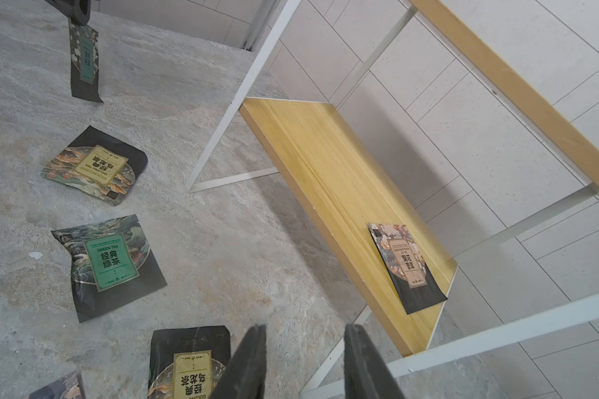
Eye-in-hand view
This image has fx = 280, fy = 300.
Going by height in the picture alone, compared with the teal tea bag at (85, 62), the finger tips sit lower.
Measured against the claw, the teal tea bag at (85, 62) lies left.
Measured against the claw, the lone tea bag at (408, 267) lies right.
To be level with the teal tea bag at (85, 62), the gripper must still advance 31.8 centimeters.
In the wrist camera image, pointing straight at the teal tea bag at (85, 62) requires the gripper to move up.
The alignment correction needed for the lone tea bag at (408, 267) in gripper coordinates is 10.8 centimeters right and 12.5 centimeters down.
